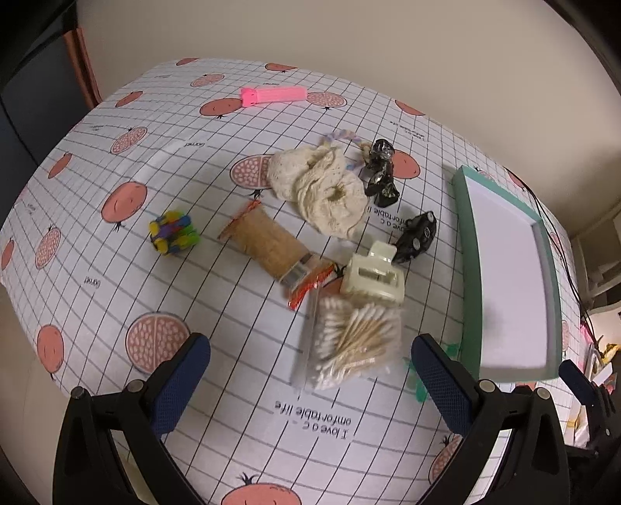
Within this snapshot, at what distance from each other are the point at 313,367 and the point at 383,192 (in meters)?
0.21

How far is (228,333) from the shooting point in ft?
0.67

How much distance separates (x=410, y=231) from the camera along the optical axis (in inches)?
9.82

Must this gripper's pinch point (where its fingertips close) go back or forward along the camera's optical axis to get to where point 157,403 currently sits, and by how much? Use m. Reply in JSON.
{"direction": "back", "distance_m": 0.073}

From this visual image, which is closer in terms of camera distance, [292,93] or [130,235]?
[130,235]

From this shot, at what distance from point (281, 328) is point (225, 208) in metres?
0.14

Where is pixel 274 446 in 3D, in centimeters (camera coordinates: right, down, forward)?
(-3.1, 16.5, 16.8)

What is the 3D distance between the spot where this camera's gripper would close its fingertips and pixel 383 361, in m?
0.10

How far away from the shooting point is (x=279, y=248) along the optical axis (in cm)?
22.2

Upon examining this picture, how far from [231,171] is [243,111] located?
0.489 feet

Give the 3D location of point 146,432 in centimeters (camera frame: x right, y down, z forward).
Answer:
(-4.6, 4.7, 4.2)

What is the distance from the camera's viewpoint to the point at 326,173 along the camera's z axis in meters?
0.25

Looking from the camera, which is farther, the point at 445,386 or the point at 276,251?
the point at 276,251

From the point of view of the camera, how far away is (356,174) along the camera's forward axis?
0.30m

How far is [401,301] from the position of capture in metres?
0.21

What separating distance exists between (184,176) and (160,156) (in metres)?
0.07

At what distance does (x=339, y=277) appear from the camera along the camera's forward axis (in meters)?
0.24

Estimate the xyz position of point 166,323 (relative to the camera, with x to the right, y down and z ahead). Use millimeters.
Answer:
(-137, 57, 197)

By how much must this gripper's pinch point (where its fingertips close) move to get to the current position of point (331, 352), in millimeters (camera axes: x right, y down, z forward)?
(19, 39, 60)

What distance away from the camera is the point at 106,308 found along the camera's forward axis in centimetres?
18.8

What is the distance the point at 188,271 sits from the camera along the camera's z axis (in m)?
0.22

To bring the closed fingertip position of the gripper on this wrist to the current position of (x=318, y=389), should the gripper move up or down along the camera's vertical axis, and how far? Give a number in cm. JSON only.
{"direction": "down", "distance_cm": 7.6}

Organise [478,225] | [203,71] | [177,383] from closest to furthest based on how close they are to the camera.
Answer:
[177,383] < [478,225] < [203,71]

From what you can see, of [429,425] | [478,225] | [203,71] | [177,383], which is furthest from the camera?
[203,71]

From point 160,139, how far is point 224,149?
5.13 inches

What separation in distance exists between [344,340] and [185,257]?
0.579ft

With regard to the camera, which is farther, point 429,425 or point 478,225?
point 478,225
